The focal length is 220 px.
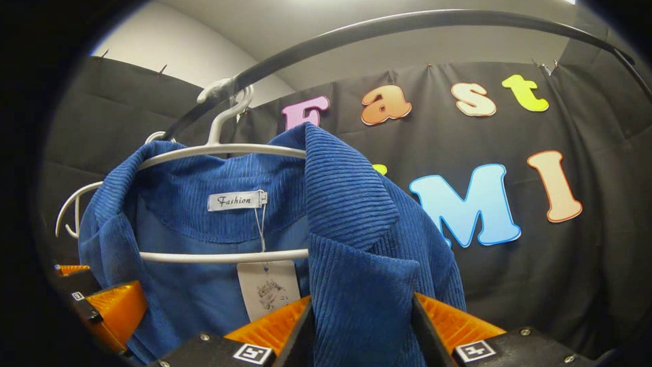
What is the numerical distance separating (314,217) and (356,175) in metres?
0.042

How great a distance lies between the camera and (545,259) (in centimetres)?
37.9

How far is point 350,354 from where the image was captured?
0.318 feet

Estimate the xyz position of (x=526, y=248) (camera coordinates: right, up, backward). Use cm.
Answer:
(61.9, -22.4, -43.3)

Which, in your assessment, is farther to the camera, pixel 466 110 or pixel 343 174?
pixel 466 110

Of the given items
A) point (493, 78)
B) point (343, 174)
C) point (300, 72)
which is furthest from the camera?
point (300, 72)

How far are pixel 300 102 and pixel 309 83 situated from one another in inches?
68.09

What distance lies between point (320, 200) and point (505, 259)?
2.264 ft

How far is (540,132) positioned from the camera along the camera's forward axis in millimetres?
500

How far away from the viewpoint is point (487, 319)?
16.27 inches

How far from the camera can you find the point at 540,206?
444 mm

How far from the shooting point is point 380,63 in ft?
6.785

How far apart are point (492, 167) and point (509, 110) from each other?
0.325 meters

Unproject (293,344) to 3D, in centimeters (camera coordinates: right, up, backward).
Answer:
(-1.9, -8.0, -7.2)

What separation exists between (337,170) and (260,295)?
126 mm

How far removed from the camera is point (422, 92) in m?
0.810

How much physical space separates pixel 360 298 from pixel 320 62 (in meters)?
2.610

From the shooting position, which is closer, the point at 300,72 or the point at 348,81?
the point at 348,81

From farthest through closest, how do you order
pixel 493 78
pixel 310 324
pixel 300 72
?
pixel 300 72 → pixel 493 78 → pixel 310 324

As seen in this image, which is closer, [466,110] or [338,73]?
[466,110]

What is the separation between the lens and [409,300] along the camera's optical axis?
115 mm

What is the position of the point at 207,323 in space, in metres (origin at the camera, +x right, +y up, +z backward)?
(-0.124, -0.145, -0.145)

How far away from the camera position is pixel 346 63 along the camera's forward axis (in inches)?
83.99
